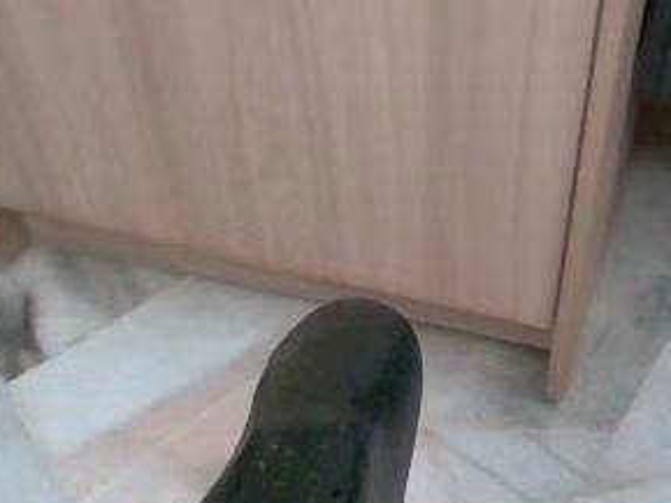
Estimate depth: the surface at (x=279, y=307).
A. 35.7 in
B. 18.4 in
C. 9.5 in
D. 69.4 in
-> A
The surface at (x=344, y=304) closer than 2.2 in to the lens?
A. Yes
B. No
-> B
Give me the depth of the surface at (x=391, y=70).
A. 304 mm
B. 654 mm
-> B
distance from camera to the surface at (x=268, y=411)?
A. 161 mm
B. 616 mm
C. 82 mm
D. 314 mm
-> C
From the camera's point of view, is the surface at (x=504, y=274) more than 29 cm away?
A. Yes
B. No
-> A
